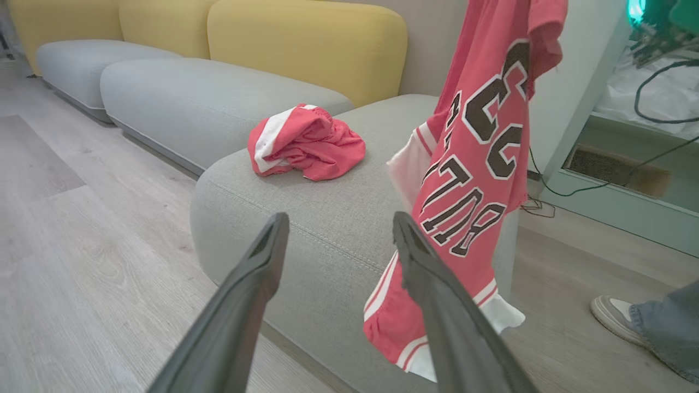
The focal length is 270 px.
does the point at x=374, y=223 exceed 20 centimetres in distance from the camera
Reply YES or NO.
YES.
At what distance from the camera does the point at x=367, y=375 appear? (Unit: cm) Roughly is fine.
The point at x=367, y=375 sits about 39 centimetres away.
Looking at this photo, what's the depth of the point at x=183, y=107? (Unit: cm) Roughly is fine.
It's about 91 centimetres away.
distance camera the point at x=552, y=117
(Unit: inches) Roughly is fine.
Roughly 47 inches from the viewpoint.
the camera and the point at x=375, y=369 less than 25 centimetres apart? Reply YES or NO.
NO.
